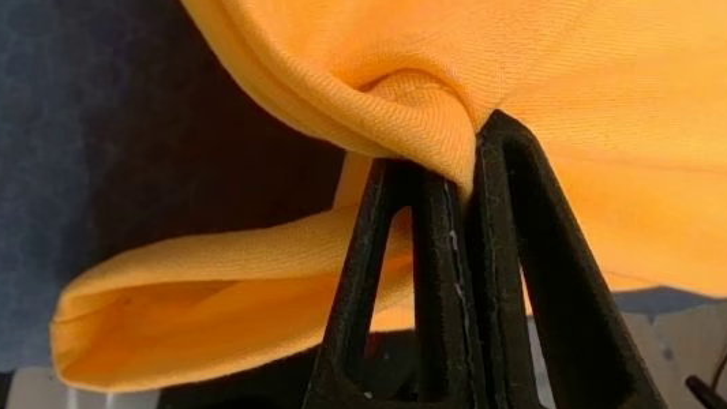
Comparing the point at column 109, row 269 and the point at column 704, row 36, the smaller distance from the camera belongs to the point at column 109, row 269.
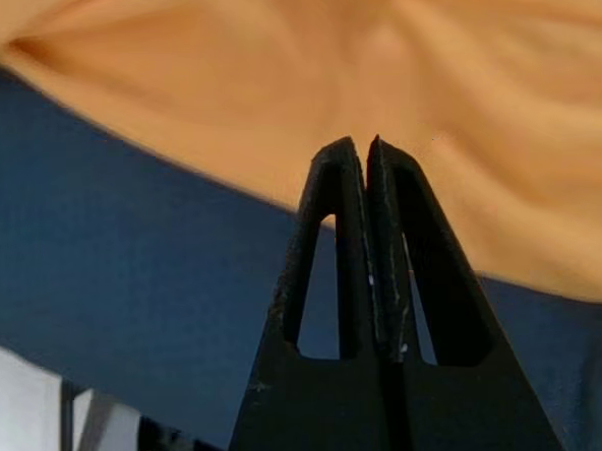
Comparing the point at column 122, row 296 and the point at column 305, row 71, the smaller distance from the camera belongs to the point at column 305, row 71.
